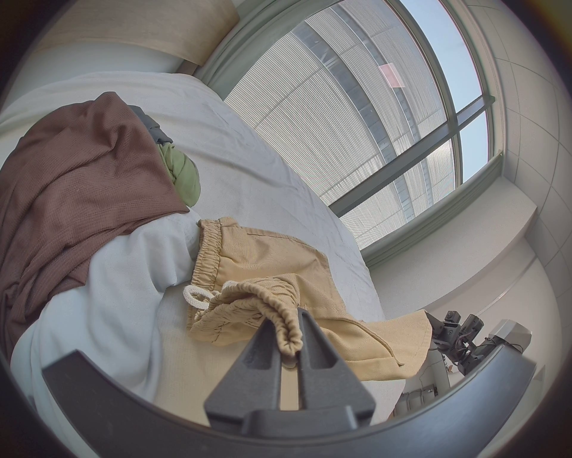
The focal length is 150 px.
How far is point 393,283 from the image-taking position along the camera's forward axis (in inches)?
64.84

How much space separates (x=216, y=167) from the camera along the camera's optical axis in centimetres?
35.8

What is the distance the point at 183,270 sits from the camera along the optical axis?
0.165 metres

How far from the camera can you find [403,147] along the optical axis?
44.44 inches

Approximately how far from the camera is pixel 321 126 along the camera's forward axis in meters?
1.021

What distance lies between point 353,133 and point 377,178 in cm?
47.7

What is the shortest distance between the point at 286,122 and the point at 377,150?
2.725 ft

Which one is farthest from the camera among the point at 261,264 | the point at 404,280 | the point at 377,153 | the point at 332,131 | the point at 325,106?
the point at 404,280

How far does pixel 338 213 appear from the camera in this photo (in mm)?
1451

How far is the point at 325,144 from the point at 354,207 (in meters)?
0.692

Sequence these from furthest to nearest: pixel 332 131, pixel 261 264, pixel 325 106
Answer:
pixel 332 131
pixel 325 106
pixel 261 264

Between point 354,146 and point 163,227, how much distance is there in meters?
1.399

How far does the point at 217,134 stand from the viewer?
44.6cm

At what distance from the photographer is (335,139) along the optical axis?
3.578ft

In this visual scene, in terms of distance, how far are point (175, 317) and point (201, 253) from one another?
0.278 feet

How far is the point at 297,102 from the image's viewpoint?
2.937 feet

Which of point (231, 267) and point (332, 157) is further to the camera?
point (332, 157)

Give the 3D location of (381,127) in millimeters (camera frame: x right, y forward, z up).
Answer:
(799, 1022, 855)

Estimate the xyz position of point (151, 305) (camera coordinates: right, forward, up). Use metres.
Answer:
(-0.133, 0.112, -0.075)

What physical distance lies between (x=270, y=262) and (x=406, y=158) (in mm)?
1599

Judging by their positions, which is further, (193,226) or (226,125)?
(226,125)

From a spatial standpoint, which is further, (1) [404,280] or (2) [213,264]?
(1) [404,280]

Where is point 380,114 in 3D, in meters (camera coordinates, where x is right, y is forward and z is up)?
(0.767, 0.950, 0.937)
